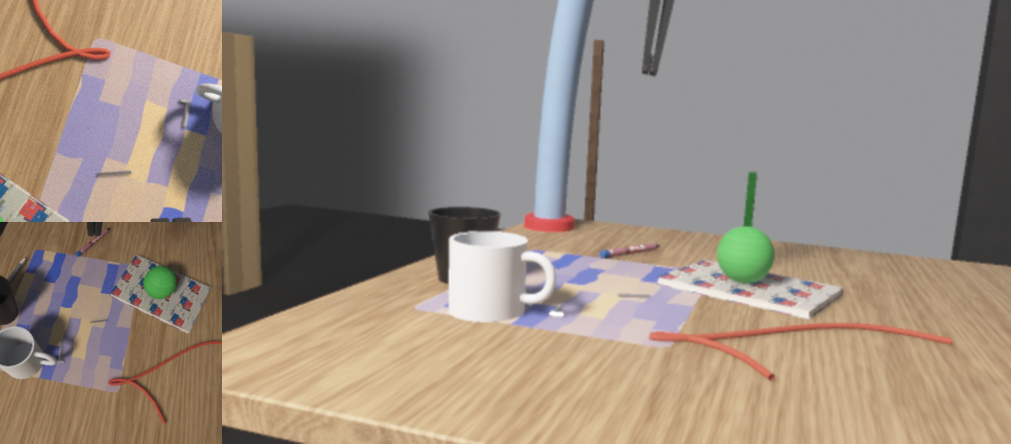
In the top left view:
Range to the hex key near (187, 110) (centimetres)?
38.3 centimetres
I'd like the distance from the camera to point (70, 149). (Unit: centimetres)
37.6 centimetres
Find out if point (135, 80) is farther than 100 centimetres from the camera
no
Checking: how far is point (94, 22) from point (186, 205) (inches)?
9.7 inches
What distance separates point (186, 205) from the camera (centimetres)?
38.1 centimetres
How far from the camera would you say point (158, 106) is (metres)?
0.386 metres
